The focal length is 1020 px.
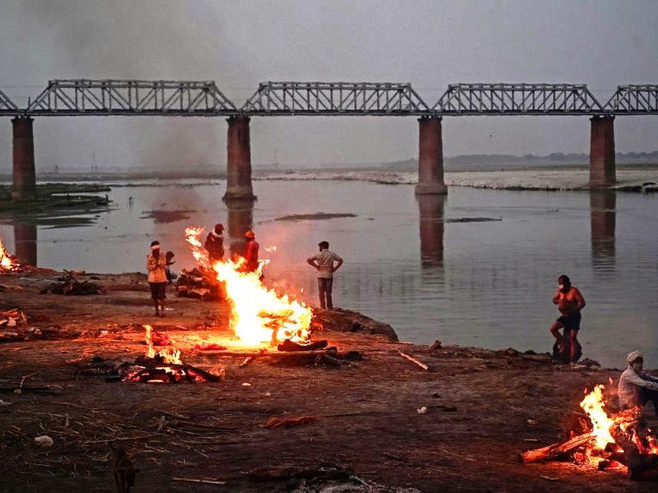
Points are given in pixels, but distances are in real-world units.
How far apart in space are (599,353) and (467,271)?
1751 centimetres

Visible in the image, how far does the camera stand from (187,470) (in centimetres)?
1072

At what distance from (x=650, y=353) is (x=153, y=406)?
11.5m

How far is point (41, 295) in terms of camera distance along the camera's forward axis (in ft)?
85.6

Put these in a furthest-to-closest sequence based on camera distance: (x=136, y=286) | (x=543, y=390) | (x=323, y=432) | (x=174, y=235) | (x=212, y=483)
(x=174, y=235)
(x=136, y=286)
(x=543, y=390)
(x=323, y=432)
(x=212, y=483)

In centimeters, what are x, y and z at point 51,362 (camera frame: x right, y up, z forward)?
(-434, -182, 1602)

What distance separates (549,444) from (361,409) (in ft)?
8.58

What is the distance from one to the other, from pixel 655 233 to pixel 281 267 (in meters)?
24.4

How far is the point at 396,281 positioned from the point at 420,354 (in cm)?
1764

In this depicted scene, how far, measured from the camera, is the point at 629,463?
10578 millimetres

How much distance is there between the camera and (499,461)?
11.1 metres

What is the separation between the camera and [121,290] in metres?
28.6

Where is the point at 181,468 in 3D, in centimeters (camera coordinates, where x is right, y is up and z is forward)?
(-155, -234, 1081)

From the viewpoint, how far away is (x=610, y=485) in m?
10.4

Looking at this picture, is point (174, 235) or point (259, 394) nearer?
point (259, 394)

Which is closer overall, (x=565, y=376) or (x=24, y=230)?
(x=565, y=376)

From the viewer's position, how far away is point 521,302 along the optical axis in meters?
29.3

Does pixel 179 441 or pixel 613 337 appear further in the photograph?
pixel 613 337

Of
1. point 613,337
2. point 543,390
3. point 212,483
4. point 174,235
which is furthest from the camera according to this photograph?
point 174,235

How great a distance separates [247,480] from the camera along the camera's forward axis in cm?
1034

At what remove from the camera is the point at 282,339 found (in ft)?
57.7

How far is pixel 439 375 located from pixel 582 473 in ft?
16.9

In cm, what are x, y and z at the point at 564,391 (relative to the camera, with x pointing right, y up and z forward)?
(336, -207, 1463)
